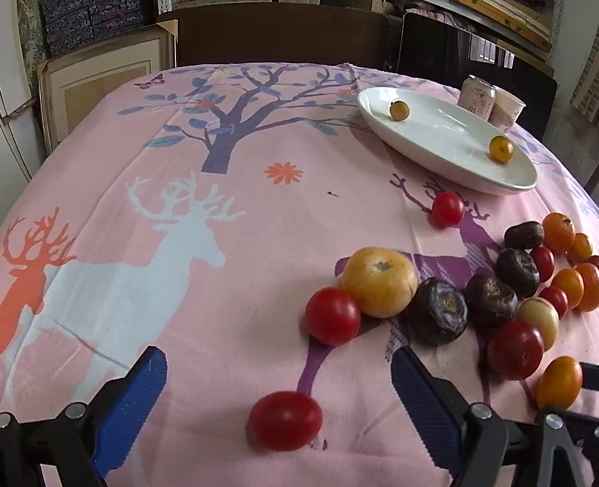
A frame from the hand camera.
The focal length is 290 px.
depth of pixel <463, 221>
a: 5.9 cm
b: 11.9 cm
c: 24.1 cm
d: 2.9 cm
c

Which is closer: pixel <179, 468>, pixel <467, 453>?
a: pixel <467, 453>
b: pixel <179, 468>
a

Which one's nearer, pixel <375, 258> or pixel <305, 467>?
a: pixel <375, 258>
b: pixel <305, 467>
b

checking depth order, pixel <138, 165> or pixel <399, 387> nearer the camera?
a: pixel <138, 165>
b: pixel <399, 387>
b

